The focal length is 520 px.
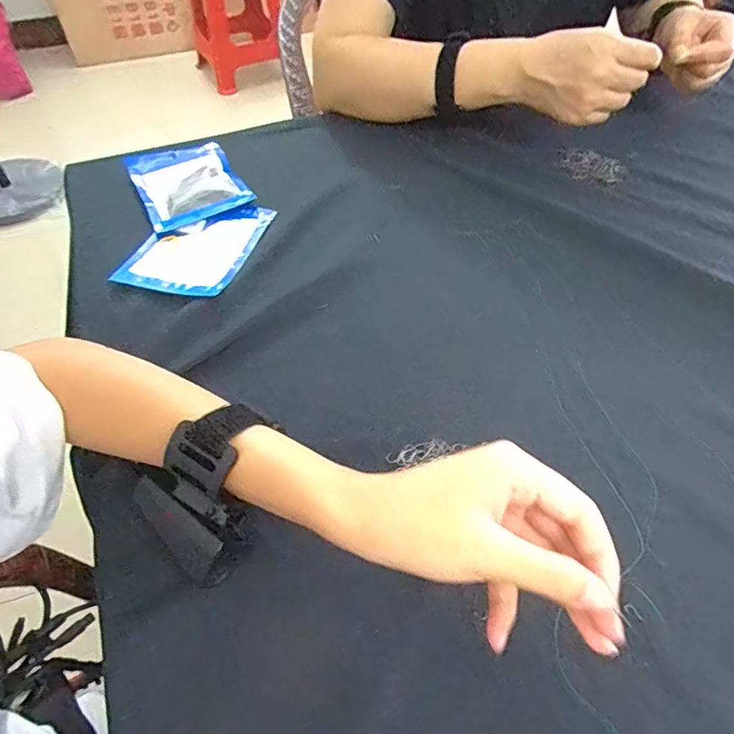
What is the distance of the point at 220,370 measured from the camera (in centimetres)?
38.8

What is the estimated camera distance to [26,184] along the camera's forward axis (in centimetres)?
196.4

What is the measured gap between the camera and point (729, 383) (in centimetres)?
36.6

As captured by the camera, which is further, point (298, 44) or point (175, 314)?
point (298, 44)

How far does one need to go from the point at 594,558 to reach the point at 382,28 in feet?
2.06

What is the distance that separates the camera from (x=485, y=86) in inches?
20.38

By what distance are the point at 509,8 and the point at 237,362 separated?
62.1cm

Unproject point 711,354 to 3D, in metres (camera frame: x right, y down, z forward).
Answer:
(0.253, -0.009, 0.379)

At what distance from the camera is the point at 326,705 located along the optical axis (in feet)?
0.94

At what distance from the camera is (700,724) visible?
0.25 meters

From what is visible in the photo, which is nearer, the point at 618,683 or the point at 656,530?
the point at 618,683

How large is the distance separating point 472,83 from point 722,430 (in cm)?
39.3

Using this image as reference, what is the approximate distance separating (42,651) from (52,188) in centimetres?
209.5

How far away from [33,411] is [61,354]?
5.3cm

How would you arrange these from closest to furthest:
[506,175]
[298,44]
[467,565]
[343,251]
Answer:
[467,565] → [343,251] → [506,175] → [298,44]

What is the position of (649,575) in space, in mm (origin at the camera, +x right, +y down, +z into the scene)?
(158, 117, 288)

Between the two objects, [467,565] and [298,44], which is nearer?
[467,565]

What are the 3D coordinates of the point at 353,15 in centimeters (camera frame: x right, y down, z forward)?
(-1.6, -39.6, 58.2)

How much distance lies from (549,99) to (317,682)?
514 mm

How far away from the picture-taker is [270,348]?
0.40 metres

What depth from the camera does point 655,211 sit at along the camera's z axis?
0.49 meters

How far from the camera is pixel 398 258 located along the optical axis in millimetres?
472

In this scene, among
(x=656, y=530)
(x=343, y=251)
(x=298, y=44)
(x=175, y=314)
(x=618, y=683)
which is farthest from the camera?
(x=298, y=44)
